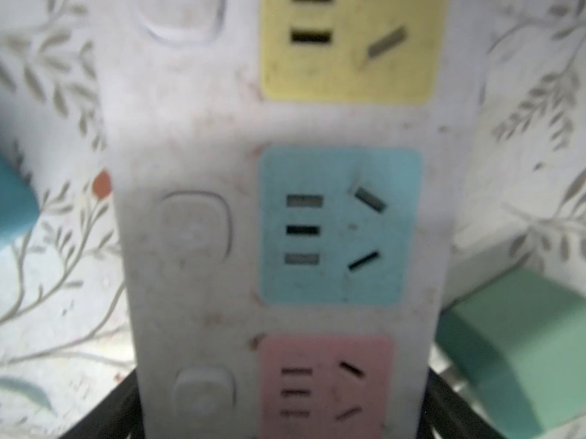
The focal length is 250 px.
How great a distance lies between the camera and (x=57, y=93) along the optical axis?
0.07m

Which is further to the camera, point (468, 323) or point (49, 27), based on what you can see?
point (468, 323)

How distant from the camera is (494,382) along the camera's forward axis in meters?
0.08

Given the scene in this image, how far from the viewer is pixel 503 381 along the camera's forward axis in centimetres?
8.2

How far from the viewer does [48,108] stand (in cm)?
7.3

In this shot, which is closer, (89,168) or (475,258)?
(89,168)

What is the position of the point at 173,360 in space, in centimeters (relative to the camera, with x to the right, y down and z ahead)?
(-3.0, 3.3, 6.1)

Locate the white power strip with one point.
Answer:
(173, 133)

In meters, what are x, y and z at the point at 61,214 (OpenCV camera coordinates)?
(-0.081, -0.002, 0.082)

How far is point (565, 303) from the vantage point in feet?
0.26

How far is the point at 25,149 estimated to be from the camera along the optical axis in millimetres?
76

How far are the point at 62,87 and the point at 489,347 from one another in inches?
6.11

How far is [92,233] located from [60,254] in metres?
0.01

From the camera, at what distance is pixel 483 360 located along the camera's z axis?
8.4 cm

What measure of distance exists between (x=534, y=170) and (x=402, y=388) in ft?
0.28

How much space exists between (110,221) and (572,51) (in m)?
0.16

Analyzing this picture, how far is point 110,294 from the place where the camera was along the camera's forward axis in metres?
0.09

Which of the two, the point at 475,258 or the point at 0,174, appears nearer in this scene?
the point at 0,174
